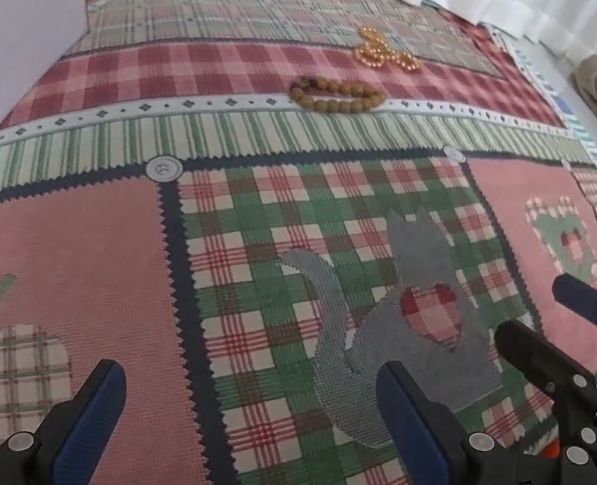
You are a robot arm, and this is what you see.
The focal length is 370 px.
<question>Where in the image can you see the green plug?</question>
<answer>green plug not found</answer>
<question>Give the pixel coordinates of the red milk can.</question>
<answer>not in this picture</answer>
